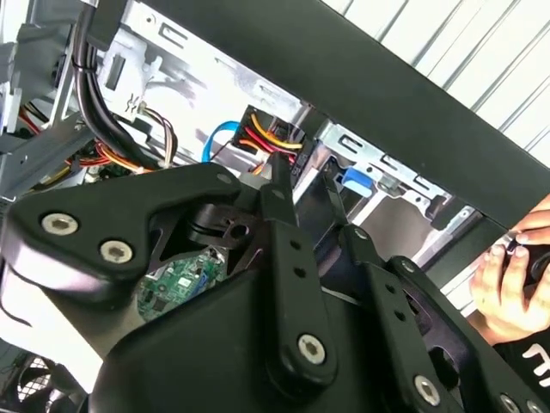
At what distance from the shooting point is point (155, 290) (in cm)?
42.0

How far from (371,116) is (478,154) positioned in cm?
5.7

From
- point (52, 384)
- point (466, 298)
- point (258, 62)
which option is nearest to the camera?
point (258, 62)

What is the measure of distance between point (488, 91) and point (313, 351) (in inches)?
13.68

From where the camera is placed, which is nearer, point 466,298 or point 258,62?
point 258,62

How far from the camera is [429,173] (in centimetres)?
16.6

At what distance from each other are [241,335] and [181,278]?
0.364 m

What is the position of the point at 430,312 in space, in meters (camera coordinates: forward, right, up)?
(0.104, 0.048, -0.033)

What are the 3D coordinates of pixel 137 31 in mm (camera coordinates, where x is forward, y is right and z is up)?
(137, -55, 70)

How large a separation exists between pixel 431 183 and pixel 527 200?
0.167 ft

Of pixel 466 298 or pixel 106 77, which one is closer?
pixel 106 77

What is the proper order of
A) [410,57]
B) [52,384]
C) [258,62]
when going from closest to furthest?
[258,62]
[410,57]
[52,384]

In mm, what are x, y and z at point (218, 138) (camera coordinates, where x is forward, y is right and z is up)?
(336, -55, 65)

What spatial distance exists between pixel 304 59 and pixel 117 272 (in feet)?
0.370

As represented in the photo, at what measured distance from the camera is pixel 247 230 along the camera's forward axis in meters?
0.110

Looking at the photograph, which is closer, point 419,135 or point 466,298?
point 419,135

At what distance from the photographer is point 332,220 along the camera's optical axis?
13.2cm

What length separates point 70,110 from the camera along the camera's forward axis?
228mm

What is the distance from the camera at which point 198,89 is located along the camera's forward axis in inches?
12.23

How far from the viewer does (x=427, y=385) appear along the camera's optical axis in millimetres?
68

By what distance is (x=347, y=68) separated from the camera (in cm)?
14.1

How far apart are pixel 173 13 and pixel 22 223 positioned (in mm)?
105

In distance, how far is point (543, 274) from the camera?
367 millimetres
